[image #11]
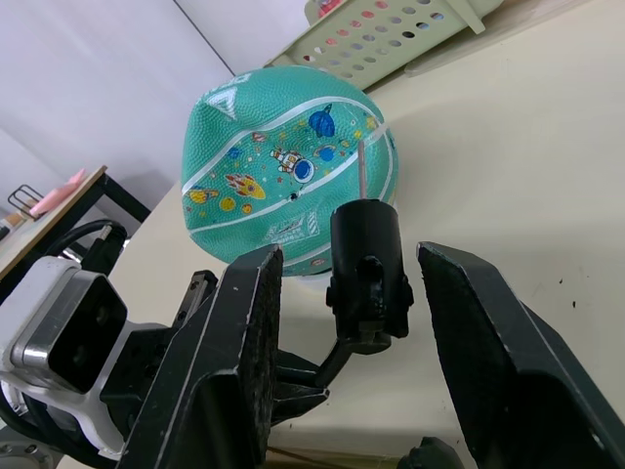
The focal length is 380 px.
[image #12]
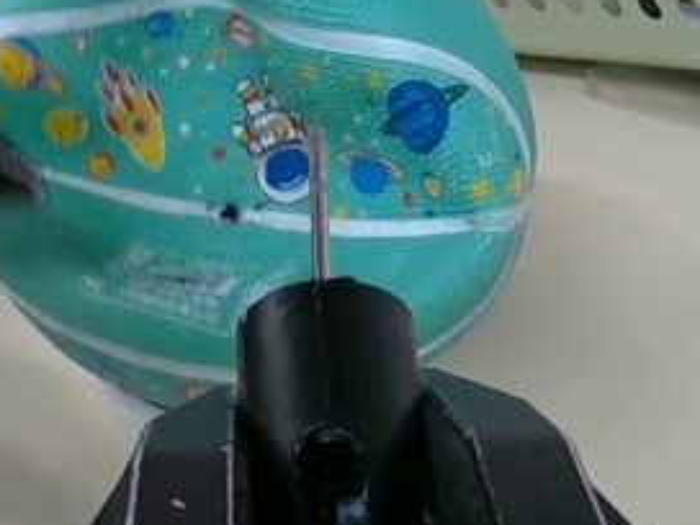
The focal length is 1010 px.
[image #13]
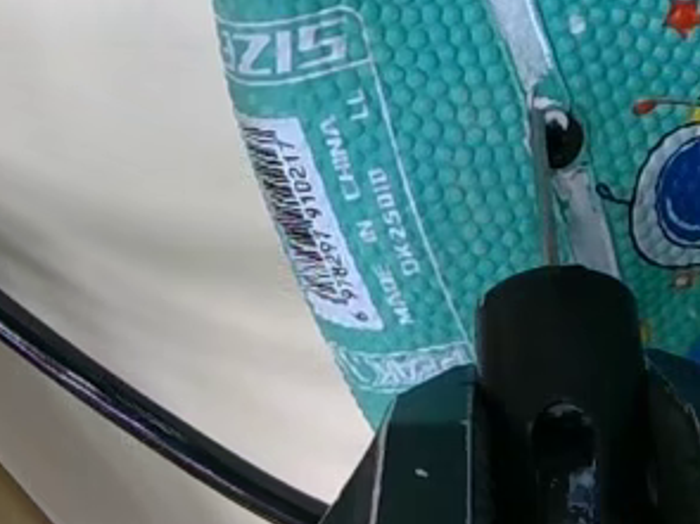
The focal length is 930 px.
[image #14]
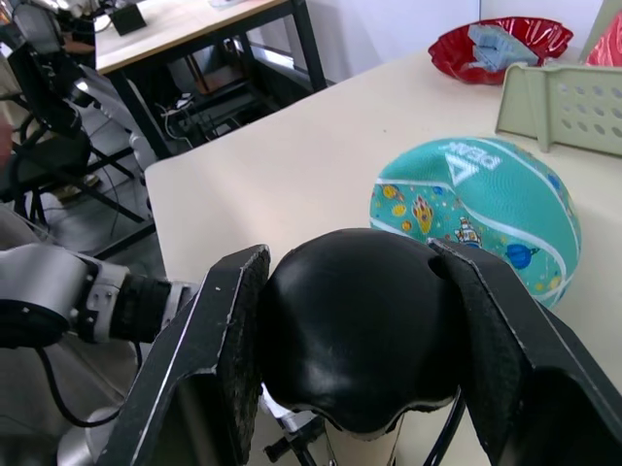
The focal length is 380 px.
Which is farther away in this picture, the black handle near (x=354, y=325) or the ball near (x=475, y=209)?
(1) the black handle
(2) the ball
2

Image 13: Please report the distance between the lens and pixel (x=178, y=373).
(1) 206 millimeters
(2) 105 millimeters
1

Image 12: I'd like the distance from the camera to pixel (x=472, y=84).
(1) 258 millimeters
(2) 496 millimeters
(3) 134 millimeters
1

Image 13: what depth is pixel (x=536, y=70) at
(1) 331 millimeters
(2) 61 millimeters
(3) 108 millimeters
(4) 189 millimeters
3

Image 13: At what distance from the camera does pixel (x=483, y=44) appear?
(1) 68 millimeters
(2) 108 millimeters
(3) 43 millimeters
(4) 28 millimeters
2

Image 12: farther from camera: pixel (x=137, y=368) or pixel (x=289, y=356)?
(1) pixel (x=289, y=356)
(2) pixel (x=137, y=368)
2

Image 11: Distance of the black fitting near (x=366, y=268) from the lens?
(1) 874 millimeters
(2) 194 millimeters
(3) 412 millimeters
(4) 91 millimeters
4

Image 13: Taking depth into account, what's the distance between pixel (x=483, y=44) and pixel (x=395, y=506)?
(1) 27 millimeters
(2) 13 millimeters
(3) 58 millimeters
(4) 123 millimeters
3

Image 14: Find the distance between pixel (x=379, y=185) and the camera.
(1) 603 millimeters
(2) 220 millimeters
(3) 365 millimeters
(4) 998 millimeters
3

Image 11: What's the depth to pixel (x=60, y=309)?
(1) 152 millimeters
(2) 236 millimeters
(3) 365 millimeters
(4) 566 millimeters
1

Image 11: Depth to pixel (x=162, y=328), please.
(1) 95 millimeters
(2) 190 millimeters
2

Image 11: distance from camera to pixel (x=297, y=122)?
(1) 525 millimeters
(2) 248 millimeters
2

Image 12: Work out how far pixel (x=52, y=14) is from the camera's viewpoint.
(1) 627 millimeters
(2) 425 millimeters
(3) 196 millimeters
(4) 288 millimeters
4

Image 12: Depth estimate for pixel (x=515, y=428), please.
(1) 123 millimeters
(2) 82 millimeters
2

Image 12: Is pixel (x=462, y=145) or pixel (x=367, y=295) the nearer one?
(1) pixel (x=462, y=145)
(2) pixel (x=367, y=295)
2

